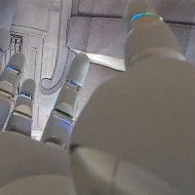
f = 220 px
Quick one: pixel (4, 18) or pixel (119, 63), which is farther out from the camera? Pixel (119, 63)
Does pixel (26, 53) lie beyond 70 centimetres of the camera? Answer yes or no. No
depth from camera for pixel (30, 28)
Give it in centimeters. About 51.2 centimetres
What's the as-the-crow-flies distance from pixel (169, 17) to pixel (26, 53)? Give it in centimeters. About 34.6 centimetres
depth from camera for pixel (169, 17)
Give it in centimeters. About 51.8 centimetres
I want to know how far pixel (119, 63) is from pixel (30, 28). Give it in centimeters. About 23.9 centimetres
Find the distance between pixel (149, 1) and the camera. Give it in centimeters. About 52.1 centimetres
